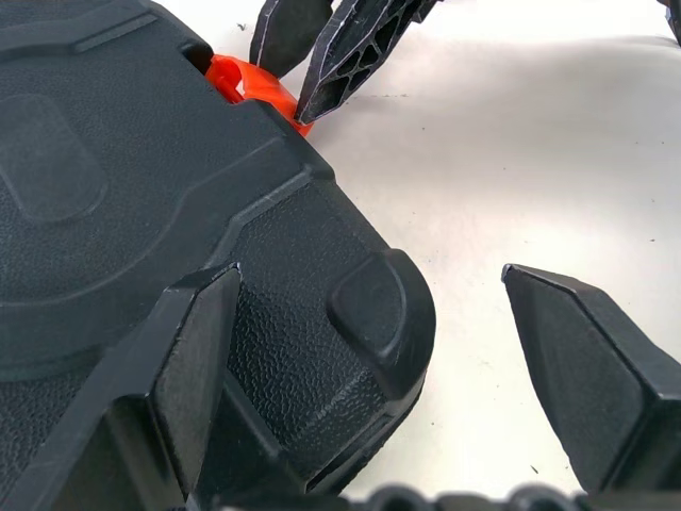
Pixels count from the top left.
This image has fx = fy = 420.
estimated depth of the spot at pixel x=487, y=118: 20.1cm
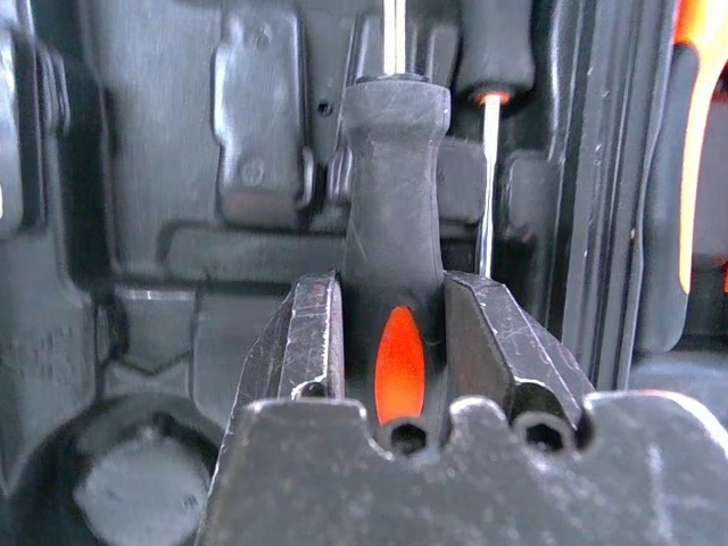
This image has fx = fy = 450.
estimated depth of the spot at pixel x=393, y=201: 8.9cm
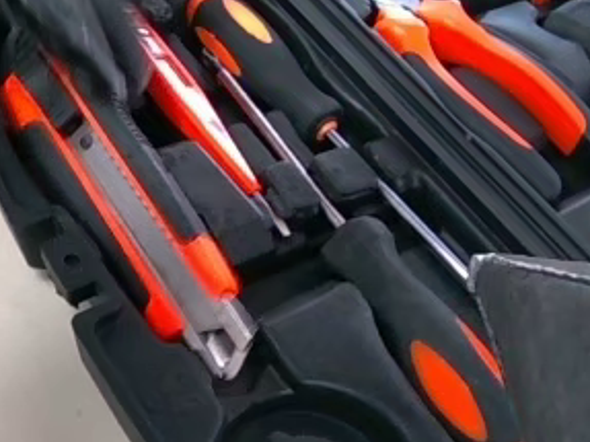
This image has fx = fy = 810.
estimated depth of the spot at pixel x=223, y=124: 26.1cm
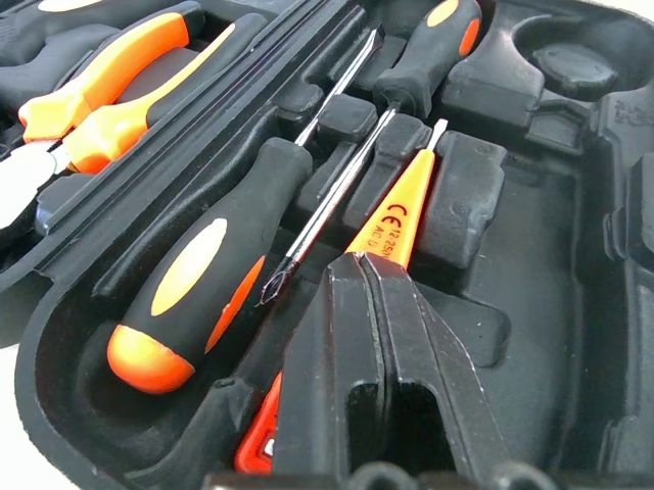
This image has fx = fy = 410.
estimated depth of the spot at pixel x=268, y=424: 8.7cm
